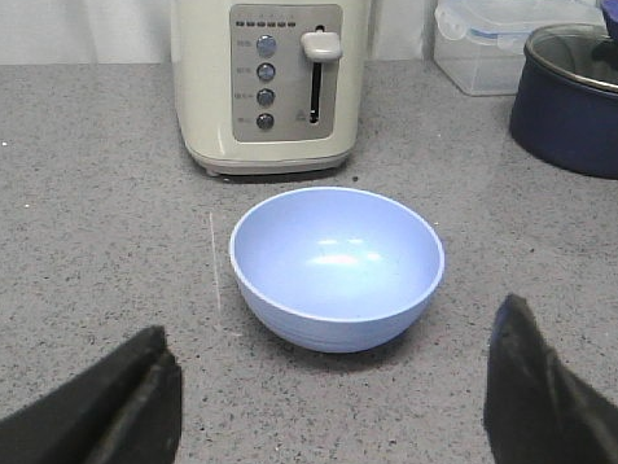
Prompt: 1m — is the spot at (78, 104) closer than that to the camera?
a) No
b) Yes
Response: b

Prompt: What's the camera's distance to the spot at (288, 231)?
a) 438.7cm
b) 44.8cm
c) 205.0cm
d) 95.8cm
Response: b

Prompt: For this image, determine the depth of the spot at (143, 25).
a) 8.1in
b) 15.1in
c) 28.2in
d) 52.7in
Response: c

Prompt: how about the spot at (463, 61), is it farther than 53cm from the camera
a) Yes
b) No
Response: a

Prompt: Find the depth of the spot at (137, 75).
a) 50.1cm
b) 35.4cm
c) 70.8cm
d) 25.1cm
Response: c

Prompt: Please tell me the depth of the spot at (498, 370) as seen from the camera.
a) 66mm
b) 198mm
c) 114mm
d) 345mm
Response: c

